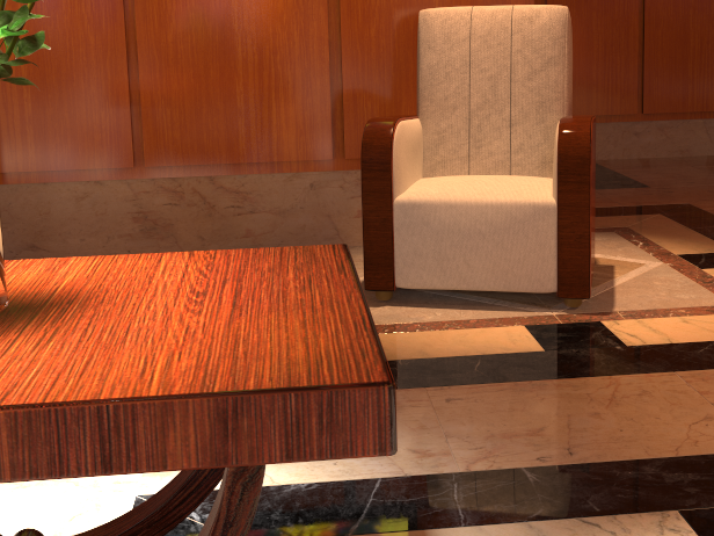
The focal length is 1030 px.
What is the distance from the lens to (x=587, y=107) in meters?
6.40

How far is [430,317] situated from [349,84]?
4.12 ft

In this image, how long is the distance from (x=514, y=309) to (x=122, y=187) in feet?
5.71

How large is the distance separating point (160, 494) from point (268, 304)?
46 centimetres

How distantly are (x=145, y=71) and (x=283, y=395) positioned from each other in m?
3.12

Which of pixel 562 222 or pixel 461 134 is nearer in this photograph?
pixel 562 222

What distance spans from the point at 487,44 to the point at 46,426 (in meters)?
2.75

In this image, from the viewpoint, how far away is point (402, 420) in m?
2.44

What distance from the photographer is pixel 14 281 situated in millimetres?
1635

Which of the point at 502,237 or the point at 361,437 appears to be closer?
the point at 361,437

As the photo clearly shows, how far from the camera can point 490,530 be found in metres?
1.91

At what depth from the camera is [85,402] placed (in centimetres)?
111

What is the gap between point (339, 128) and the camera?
415 centimetres

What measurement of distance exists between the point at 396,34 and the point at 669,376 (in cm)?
197

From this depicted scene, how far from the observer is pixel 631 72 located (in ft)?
20.9

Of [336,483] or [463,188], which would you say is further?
[463,188]

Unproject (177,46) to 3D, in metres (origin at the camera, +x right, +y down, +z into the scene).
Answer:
(-0.70, -0.87, 4.00)

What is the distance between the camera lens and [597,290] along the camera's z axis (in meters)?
3.48

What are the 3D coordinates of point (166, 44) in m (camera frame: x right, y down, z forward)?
(-0.75, -0.88, 4.00)

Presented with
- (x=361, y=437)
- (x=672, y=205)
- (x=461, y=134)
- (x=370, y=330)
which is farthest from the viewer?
(x=672, y=205)

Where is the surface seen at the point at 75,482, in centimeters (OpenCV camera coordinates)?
(-58, 44, 218)

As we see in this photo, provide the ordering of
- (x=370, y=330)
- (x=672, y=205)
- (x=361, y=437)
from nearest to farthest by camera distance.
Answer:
(x=361, y=437) < (x=370, y=330) < (x=672, y=205)

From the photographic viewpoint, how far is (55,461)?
3.67 feet
